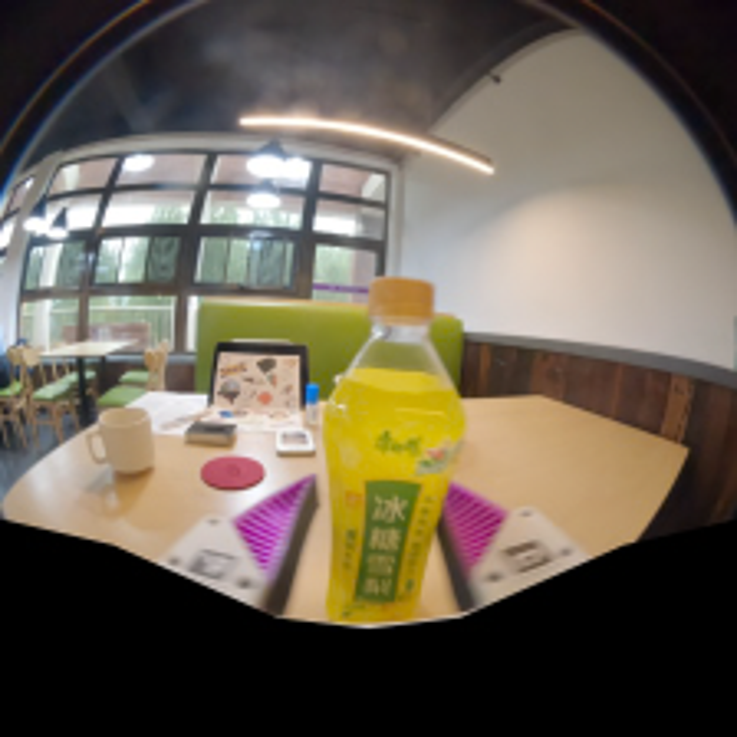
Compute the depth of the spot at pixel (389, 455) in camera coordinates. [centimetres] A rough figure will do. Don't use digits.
Ten centimetres

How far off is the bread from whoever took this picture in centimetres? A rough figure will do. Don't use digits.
Not in this picture

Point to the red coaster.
(231, 475)

